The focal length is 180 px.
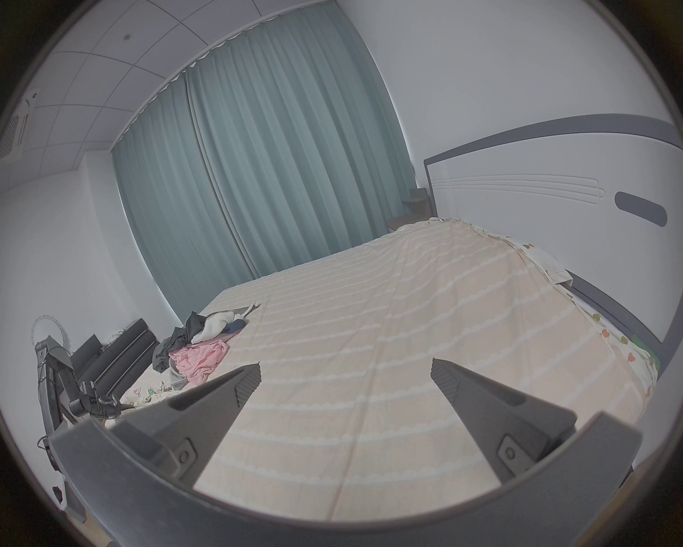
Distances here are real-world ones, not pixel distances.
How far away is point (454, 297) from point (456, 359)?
0.560 ft

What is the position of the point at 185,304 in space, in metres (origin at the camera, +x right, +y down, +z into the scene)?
(-2.042, 0.399, 1.950)

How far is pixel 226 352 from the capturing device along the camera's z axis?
0.646 meters

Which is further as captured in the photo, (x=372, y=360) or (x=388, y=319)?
(x=388, y=319)

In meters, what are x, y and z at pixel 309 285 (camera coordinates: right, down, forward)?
(-0.177, 0.062, 1.010)

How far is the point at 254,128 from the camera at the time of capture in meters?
1.236

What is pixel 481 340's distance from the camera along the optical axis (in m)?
0.312

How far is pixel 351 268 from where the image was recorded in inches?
39.46

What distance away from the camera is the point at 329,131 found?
1.279 metres

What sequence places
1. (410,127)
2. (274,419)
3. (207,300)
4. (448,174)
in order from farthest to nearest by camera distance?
(207,300)
(410,127)
(448,174)
(274,419)

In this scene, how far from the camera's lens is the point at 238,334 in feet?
2.450

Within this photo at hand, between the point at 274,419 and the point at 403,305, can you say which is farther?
the point at 403,305

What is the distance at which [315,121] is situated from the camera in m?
1.246

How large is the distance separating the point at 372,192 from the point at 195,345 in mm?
1630

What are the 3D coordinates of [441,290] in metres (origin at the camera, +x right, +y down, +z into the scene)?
(0.281, 0.047, 0.474)

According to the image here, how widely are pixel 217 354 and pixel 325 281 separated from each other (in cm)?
61.6

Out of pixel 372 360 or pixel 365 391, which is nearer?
pixel 365 391

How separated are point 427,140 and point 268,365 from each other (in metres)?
1.476

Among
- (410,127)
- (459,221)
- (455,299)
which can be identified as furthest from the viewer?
(410,127)

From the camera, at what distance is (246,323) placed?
0.822 metres

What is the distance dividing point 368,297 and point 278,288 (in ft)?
2.181

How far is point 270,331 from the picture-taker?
2.307ft
